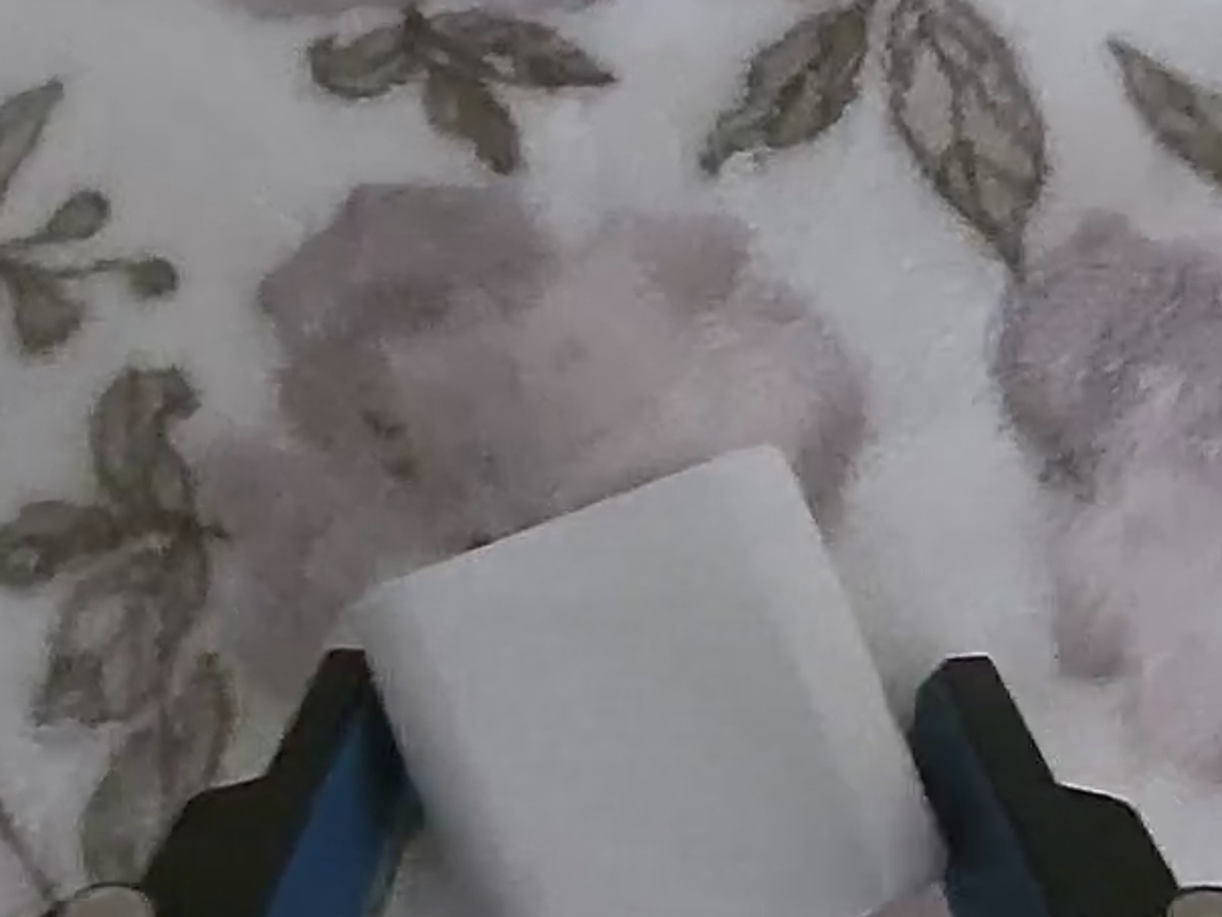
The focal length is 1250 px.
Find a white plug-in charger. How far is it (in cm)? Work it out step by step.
Pixel: (663, 776)
Edge pixels: (433, 831), (867, 648)
Size in the image = √((867 − 433)² + (831 − 648)²) = 471 px
Real size ≈ 4.0 cm
Distance = focal length × real size / size in the image = 1250 × 4.0 / 471 = 10.6 cm
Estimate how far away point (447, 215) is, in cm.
14.1
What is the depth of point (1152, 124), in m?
0.145
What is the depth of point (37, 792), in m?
0.120
